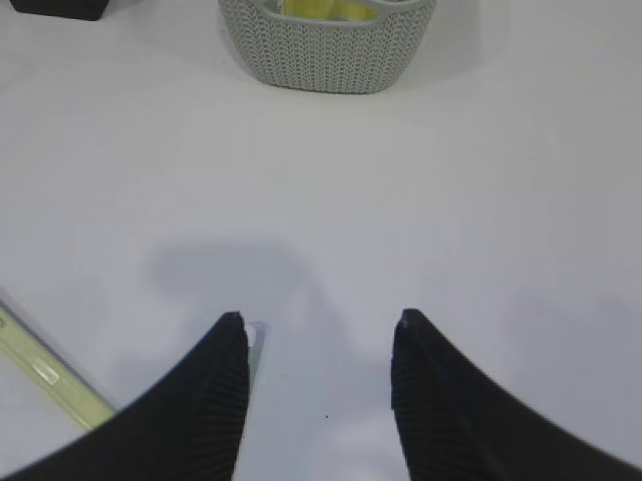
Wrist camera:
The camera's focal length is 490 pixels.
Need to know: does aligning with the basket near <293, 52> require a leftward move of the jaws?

yes

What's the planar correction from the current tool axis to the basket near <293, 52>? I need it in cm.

left 1.2 centimetres; up 3.9 centimetres

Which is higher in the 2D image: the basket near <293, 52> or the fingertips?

the basket near <293, 52>

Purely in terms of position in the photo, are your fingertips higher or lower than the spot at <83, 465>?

higher

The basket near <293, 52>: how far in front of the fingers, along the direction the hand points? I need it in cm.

25.4 centimetres

